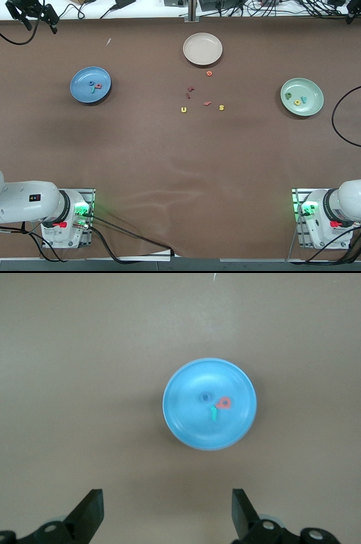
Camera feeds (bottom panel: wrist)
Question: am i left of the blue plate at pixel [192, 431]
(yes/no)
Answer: yes

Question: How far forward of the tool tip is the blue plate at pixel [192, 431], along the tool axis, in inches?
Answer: approx. 13.0 inches

